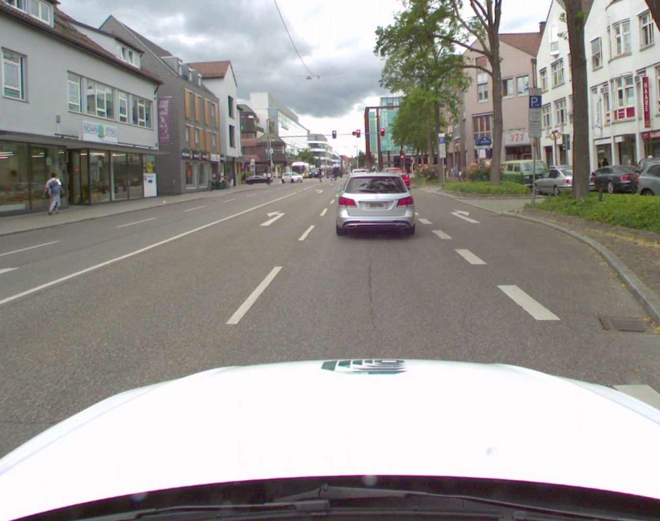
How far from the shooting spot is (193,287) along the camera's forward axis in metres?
6.98

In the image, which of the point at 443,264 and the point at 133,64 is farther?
the point at 133,64

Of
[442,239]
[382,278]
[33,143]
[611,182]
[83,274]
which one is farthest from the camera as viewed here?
[611,182]

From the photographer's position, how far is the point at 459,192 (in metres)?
25.8

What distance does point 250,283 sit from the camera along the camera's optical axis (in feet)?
23.2

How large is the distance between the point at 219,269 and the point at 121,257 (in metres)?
2.42

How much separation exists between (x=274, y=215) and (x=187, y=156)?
2559cm

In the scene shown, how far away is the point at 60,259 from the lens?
973cm

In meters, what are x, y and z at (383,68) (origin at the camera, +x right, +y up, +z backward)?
(4.60, 15.99, -40.89)

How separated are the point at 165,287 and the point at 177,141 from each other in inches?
1351

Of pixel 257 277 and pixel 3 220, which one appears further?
pixel 3 220

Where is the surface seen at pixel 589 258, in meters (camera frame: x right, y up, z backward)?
(4.16, 0.04, -8.04)

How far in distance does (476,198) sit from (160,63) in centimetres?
2720

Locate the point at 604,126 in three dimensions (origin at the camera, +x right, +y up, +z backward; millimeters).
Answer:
(19753, 9422, -34482)

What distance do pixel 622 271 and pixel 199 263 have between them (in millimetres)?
6383

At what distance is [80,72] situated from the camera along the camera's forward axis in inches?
979

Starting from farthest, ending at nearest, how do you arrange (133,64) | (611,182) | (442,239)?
(133,64)
(611,182)
(442,239)

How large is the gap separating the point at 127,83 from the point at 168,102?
4260 millimetres

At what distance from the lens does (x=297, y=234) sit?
1229cm

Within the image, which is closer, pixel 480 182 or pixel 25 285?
pixel 25 285

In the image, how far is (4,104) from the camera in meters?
19.8

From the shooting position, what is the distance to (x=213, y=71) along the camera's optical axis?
5209 centimetres

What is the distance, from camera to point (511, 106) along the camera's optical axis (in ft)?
170
